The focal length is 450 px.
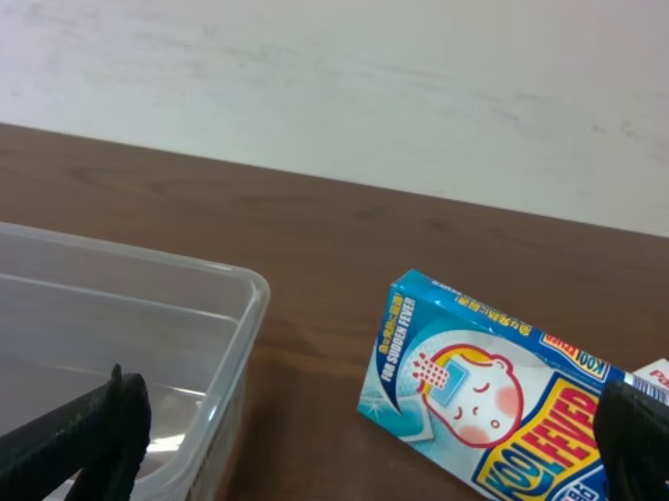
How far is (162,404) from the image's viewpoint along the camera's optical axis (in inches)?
11.20

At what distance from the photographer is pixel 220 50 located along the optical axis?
535 mm

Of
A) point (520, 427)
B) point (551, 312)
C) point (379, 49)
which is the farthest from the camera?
point (379, 49)

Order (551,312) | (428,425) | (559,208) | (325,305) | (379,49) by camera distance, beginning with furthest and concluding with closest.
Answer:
(559,208)
(379,49)
(551,312)
(325,305)
(428,425)

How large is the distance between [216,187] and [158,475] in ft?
1.375

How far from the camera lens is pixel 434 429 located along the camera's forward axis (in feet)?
0.845

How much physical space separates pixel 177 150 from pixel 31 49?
7.83 inches

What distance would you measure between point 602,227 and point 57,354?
611mm

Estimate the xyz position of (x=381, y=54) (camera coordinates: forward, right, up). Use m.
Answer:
(0.510, 0.054, 0.223)

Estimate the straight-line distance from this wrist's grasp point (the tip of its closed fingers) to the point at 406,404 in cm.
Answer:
18.4

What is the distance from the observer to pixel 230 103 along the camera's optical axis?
56.5 cm

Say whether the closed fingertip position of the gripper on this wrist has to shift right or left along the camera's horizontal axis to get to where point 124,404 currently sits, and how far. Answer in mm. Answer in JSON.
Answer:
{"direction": "left", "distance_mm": 48}

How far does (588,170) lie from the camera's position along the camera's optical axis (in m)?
0.543

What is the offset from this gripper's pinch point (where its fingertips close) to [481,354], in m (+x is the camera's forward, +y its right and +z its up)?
(0.134, 0.069, -0.019)

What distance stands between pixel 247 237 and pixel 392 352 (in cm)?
23.8

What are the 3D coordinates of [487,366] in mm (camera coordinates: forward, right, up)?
(229, 79, -60)

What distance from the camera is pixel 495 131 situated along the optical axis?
53.5 centimetres

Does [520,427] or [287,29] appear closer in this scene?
[520,427]

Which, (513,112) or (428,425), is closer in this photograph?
(428,425)

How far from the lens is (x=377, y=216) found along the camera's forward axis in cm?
52.3

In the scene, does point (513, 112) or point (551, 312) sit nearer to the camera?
point (551, 312)

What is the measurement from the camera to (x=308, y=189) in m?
0.561

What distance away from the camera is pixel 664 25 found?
45.5cm

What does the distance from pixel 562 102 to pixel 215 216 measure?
414mm

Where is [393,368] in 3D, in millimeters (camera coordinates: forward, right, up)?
(264, 35, -69)

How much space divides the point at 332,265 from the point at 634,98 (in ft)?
1.326

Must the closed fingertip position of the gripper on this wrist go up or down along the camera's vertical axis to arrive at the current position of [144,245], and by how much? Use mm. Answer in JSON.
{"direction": "up", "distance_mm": 39}
